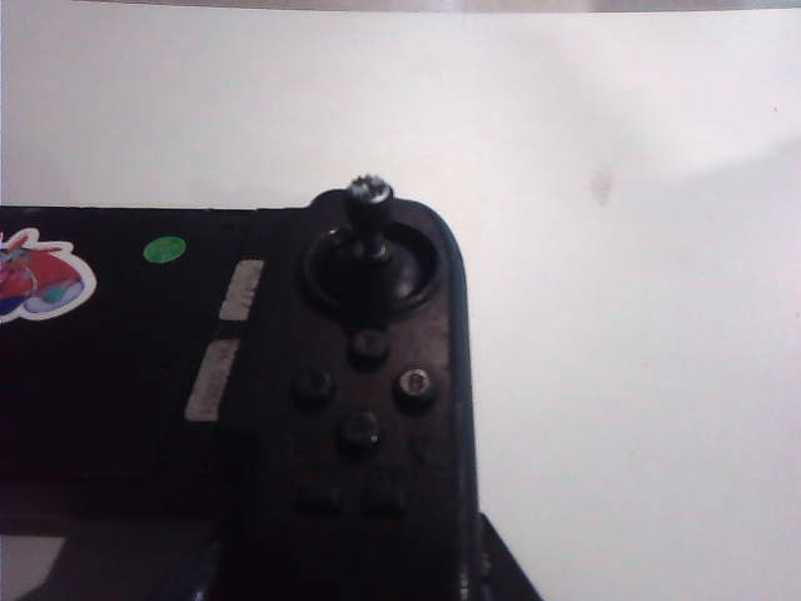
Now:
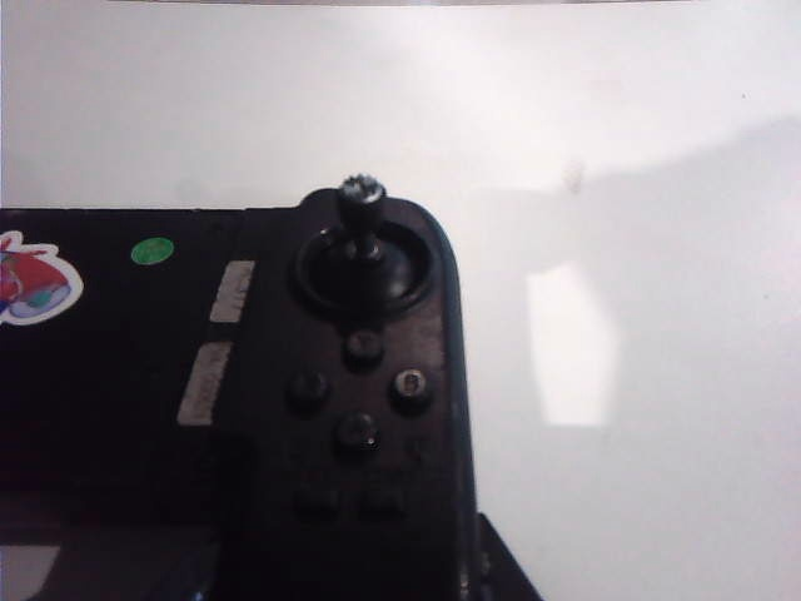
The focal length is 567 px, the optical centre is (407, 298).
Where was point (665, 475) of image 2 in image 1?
[677, 484]
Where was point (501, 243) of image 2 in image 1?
[514, 246]
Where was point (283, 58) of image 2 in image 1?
[306, 65]
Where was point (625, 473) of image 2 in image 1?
[634, 481]
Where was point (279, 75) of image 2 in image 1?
[302, 81]
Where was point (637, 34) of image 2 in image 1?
[661, 45]
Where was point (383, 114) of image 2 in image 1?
[402, 119]
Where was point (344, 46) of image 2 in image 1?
[367, 55]
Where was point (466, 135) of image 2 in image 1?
[483, 141]
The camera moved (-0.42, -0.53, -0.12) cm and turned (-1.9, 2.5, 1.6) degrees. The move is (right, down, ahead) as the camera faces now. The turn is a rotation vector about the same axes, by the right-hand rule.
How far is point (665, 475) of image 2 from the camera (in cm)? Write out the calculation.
Match in image 1: (677, 484)
Lens distortion: small
With the camera's turn undone = (677, 484) rotated by (1.9, -2.5, -1.6) degrees = (649, 453)
Disparity in y = 453 - 475 = -22 px
Pixels from centre = 453 - 298 = 155 px
Depth = (focal length * move down - pixels from centre * move ahead) / disparity = (567 * (-0.53) - 155 * (-0.12)) / (-22) = (-300.51 - (-18.6)) / (-22) = -281.91 / (-22) = 12.8 cm
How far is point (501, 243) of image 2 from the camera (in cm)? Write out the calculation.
Match in image 1: (514, 246)
Lens distortion: small
With the camera's turn undone = (514, 246) rotated by (1.9, -2.5, -1.6) degrees = (487, 225)
Disparity in y = 225 - 243 = -18 px
Pixels from centre = 225 - 298 = -73 px
Depth = (focal length * move down - pixels from centre * move ahead) / disparity = (567 * (-0.53) - (-73) * (-0.12)) / (-18) = (-300.51 - 8.76) / (-18) = -309.27 / (-18) = 17.2 cm
